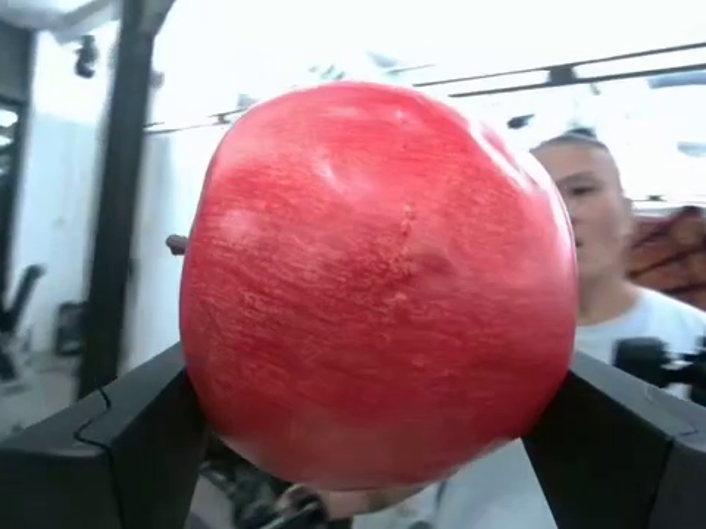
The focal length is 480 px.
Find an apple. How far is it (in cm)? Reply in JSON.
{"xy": [212, 397], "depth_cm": 8.1}
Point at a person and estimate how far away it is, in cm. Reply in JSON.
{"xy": [609, 234], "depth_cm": 58.9}
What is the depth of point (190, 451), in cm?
8.9
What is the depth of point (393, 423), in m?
0.07
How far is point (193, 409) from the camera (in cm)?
8.9
